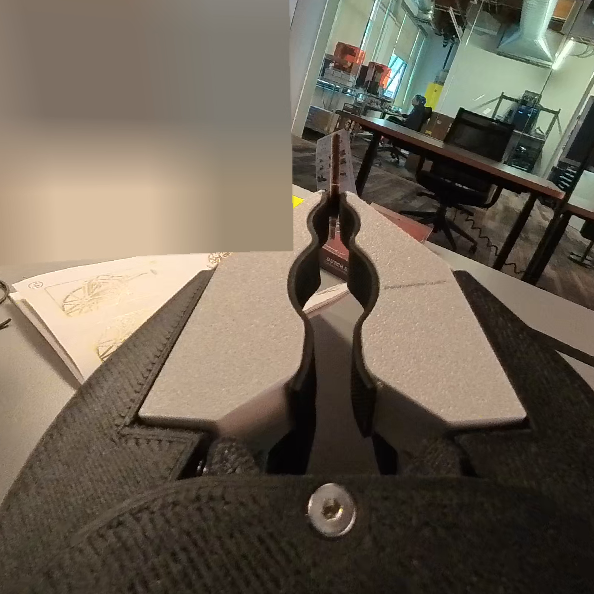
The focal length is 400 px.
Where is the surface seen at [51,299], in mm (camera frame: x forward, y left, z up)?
(234, 130, 2)

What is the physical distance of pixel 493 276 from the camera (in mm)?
502

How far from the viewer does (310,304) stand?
0.974 ft

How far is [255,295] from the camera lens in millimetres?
92

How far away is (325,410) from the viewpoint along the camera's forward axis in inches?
9.10

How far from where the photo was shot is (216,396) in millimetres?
73

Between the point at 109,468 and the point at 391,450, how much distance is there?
178 millimetres

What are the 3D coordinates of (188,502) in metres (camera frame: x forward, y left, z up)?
(0.058, 0.013, -0.025)

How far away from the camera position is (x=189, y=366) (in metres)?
0.078

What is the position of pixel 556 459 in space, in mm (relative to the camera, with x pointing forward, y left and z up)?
(60, -38, -23)

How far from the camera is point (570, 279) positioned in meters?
3.123

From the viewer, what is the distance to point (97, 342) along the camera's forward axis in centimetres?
22.0

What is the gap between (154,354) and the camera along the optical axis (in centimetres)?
8.1

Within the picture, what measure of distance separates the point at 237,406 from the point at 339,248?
0.320 meters
